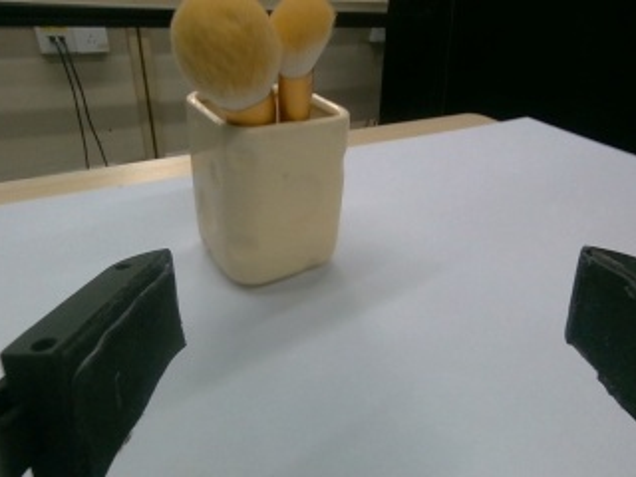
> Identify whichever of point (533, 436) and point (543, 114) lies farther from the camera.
point (543, 114)
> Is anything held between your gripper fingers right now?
No, nothing
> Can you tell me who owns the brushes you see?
I can't tell who owns them
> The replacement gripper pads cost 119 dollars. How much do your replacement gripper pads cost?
119 dollars
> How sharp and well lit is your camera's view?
The image is rather soft and grainy, with moderate indoor lighting.
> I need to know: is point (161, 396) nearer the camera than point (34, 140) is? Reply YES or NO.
YES
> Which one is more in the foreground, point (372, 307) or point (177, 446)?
point (177, 446)
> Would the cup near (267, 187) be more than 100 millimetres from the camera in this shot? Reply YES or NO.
YES
